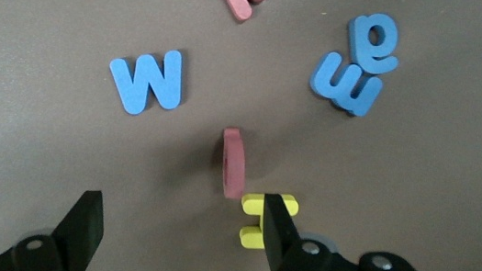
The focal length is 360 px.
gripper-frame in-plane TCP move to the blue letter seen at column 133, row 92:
Left 2.8 cm; up 5.5 cm
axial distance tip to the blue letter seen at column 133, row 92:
3.2 cm
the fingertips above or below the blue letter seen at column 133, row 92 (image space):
Below
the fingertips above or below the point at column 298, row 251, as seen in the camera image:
Above
